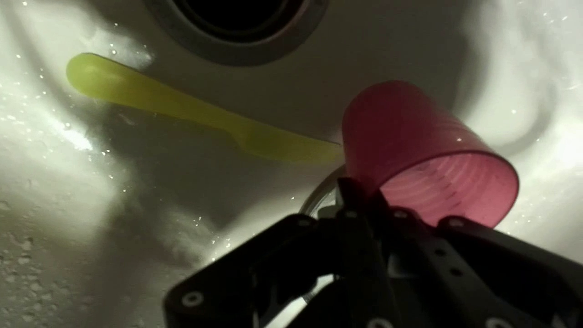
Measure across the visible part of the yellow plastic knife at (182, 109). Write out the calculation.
Actual size ≈ 17.0 cm
Edges: (66, 66), (329, 163)
Size in the image = √((329 − 66)² + (163 − 66)²) = 280 px
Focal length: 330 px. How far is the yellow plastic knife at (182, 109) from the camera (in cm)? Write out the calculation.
Distance = focal length × actual size ÷ size in the image = 330 × 17.0 ÷ 280 = 20.0 cm
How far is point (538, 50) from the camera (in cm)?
25.1
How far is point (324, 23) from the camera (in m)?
0.210
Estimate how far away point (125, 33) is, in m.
0.183
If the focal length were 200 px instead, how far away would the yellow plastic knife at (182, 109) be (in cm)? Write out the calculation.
Distance = focal length × actual size ÷ size in the image = 200 × 17.0 ÷ 280 = 12.1 cm
